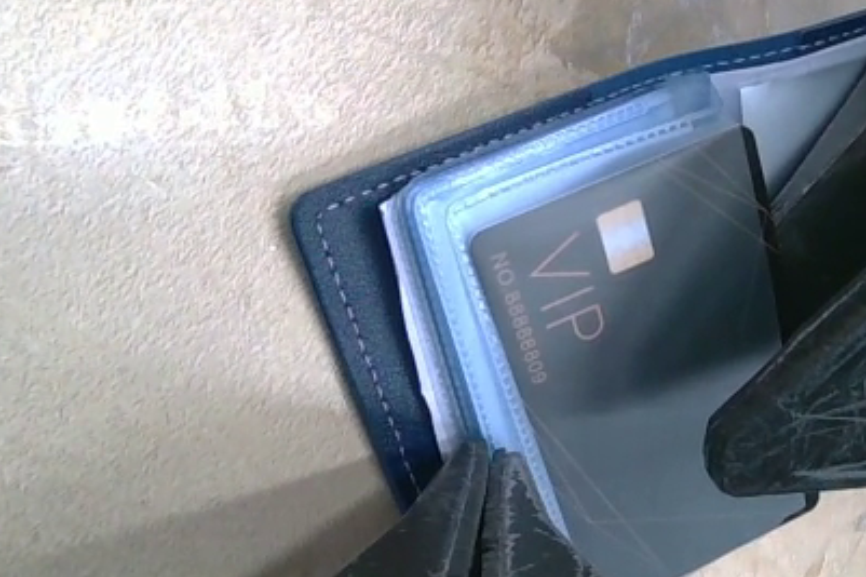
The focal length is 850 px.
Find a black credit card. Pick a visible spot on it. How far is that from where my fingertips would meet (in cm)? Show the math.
Where the fingertips would meet: pixel (487, 468), depth ≈ 14.8 cm
Black credit card: pixel (629, 288), depth ≈ 14.8 cm
Forward = object depth - fingertip depth = 14.8 - 14.8 = 0.0 cm
Right of the fingertips ≈ 2.5 cm
Down from the fingertips ≈ -3.2 cm
Straight-line distance = √(forward² + right² + down²) = √(0.0² + 2.5² + (-3.2)²) = 4.1 cm
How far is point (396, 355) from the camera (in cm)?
13.8
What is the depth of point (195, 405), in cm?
12.2
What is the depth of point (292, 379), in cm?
13.2
